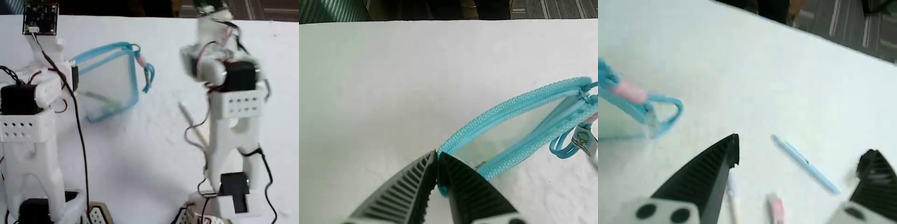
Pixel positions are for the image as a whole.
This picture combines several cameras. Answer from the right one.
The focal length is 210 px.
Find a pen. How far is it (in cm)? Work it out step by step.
Pixel: (805, 163)
Edges: (773, 135), (839, 194)
Span in pixels = √((839 - 773)² + (194 - 135)²) = 89 px
Actual span ≈ 13.8 cm
Distance = focal length · actual span / span in pixels = 210 · 13.8 / 89 = 32.6 cm
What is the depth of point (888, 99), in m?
0.397
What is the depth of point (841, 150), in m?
0.356
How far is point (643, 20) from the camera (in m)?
0.362
